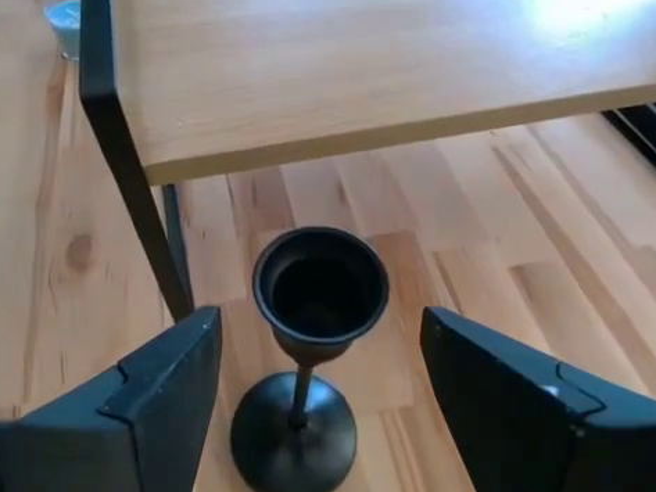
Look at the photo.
(1) Which way, and how far, should the hand shift sideways to be centered on the pale blue candle? (Unit: cm) A rough figure will do.
Solution: 21 cm left
(2) Could you tell me the side and height adjustment to line the gripper up with the candle stick holder at pixel (321, 273)? (Unit: cm) A rough figure will do.
Solution: 0 cm left, 1 cm up
(3) how far till the fingertips are even with the pale blue candle
(Unit: cm) A rough figure will do.
Solution: approximately 36 cm
